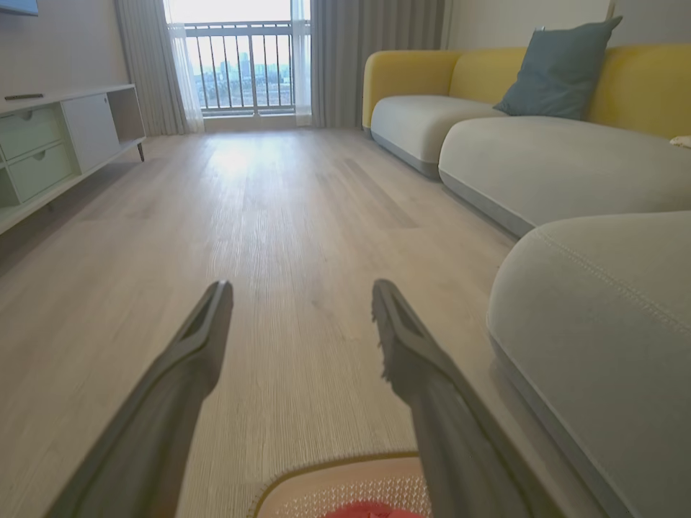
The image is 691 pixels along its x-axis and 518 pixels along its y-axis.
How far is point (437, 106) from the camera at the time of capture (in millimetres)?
1979

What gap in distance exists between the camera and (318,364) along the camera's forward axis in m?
0.790

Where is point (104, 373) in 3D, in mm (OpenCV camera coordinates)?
(-537, 258, 740)

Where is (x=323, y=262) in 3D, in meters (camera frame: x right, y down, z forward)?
(-0.075, 0.012, 1.180)

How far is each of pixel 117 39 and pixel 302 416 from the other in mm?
3432

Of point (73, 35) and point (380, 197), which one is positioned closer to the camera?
point (380, 197)

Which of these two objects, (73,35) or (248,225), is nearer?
(248,225)

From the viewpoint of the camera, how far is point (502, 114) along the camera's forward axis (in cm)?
177.6

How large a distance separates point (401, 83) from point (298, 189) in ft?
4.925

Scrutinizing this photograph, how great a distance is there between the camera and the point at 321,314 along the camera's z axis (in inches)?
37.00

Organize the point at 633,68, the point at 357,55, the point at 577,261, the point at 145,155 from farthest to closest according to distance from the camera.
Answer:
the point at 357,55 → the point at 145,155 → the point at 633,68 → the point at 577,261

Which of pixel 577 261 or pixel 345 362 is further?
pixel 345 362

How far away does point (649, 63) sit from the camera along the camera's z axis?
51.54 inches

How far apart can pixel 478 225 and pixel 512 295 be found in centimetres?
87.2

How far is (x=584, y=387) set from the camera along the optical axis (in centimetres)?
50.3

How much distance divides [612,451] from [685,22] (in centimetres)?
181.2

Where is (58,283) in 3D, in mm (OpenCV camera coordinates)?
(-906, 79, 1025)

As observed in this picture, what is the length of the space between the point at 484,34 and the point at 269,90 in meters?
1.970

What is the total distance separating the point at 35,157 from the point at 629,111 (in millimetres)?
2216

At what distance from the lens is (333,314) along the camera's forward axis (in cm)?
94.1

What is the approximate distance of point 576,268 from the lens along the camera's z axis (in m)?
0.535

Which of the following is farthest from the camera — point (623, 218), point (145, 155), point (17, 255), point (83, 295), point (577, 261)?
point (145, 155)

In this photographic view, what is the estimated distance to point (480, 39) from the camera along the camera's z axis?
2849 millimetres
